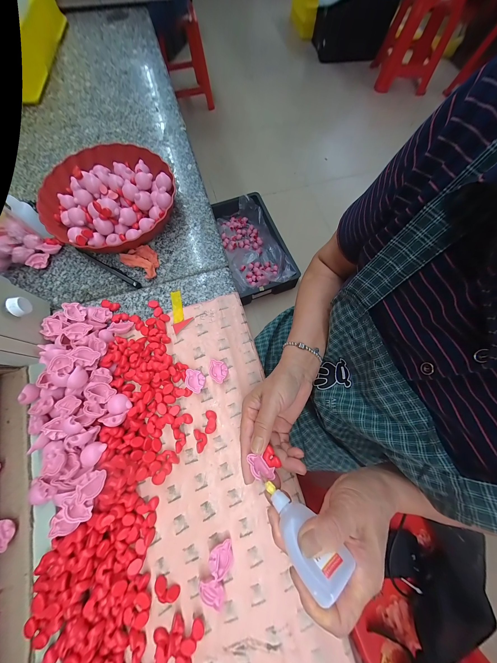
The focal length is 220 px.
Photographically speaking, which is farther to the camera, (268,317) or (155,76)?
(268,317)

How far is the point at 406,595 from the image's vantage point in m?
0.45

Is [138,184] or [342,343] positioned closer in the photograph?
[342,343]

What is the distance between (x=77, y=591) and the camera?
0.24 m

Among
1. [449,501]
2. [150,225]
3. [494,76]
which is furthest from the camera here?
[150,225]

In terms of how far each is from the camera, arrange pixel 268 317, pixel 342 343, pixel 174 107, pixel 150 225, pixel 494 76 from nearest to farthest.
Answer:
pixel 494 76 < pixel 342 343 < pixel 150 225 < pixel 174 107 < pixel 268 317

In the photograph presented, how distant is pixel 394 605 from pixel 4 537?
0.72m

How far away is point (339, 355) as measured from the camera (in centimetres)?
31.3

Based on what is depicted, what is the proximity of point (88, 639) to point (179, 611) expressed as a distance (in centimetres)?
9.4

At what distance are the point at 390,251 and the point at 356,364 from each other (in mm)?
139

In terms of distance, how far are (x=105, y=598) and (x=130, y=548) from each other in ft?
0.15

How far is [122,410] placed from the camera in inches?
12.02

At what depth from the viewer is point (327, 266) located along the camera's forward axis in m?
0.35

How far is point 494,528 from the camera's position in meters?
0.17

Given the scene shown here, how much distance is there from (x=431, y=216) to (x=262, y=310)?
1024 mm

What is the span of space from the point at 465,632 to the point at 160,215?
975mm

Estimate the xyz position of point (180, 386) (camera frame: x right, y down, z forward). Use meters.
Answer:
(-0.106, 0.085, 0.340)

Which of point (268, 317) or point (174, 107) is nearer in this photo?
point (174, 107)

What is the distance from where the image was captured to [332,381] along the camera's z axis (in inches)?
12.80

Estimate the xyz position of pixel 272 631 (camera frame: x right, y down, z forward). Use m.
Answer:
(0.028, 0.354, 0.259)

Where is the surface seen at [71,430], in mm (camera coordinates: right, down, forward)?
(-230, 128, 284)

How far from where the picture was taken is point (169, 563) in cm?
27.9

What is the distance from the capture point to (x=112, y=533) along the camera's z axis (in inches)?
10.87
